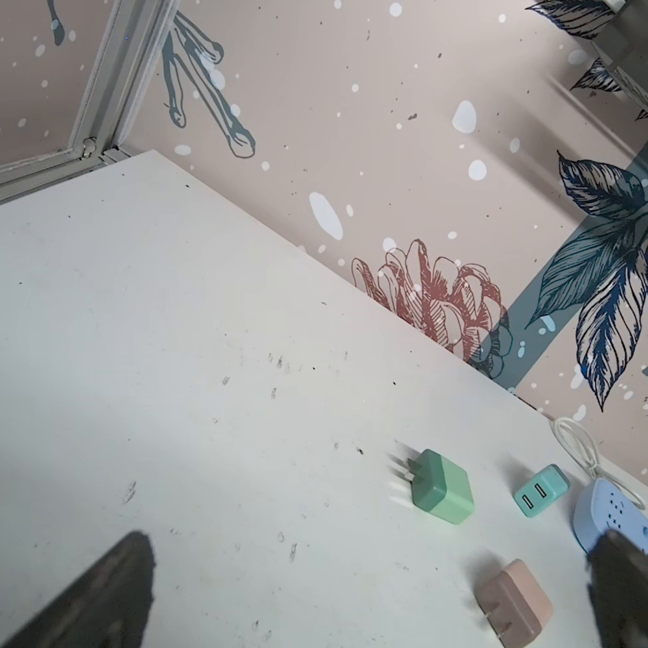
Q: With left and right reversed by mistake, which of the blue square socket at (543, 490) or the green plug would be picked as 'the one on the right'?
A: the green plug
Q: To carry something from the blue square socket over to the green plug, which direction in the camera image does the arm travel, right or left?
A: left
